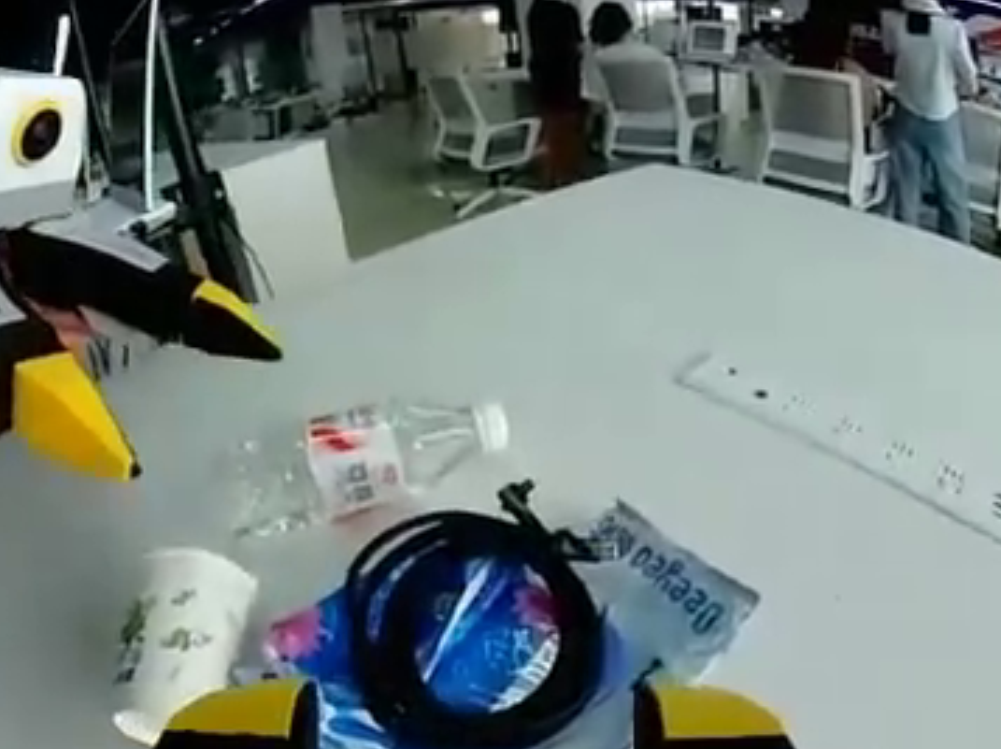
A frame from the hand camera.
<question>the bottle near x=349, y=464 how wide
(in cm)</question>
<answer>~5.6 cm</answer>
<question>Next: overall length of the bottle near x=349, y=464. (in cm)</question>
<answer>~16.9 cm</answer>
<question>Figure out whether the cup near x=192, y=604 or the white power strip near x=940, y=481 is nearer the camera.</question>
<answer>the cup</answer>
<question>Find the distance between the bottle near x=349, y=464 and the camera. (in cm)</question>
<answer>~31.9 cm</answer>
